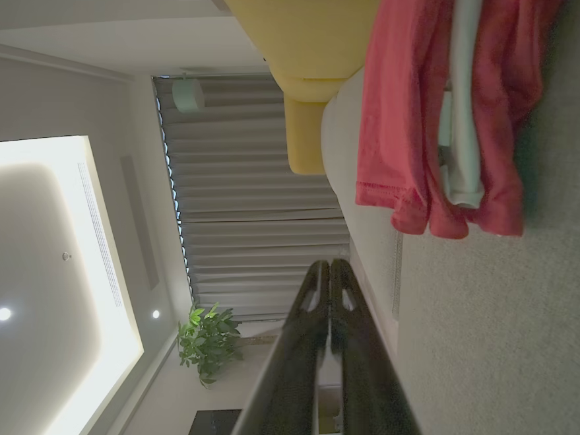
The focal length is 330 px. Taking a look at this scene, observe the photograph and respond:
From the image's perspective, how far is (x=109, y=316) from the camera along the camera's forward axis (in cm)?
279.0

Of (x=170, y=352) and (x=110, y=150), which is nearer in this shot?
(x=110, y=150)

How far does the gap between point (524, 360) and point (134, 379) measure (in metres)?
3.742

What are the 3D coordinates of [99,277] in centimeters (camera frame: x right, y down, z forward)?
(-152.5, 49.1, 275.9)

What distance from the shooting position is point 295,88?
1.798m

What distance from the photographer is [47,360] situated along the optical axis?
86.98 inches

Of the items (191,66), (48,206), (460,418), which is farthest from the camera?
(191,66)

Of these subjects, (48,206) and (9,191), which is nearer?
(9,191)

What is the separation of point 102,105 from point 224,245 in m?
1.804

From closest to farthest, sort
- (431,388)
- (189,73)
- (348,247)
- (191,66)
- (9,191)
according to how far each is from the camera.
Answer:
(431,388)
(9,191)
(191,66)
(189,73)
(348,247)

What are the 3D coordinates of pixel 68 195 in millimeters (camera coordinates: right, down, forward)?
(-1588, -151, 2532)

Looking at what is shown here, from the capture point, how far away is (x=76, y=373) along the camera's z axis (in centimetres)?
244.2

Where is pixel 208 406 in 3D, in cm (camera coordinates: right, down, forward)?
(-73.8, 172.1, 290.7)

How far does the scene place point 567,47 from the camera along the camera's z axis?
0.127 metres

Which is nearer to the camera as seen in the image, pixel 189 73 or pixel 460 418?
pixel 460 418

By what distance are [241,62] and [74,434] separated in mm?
3077

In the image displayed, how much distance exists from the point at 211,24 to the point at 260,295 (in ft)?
10.157

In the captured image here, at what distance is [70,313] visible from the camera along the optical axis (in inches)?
96.14

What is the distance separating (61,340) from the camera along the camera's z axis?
2.348 metres

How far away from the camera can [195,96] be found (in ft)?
10.162

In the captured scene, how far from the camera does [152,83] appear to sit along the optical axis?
3.481 metres

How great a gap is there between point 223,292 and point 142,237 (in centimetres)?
117.2

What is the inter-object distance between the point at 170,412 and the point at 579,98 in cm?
349.9
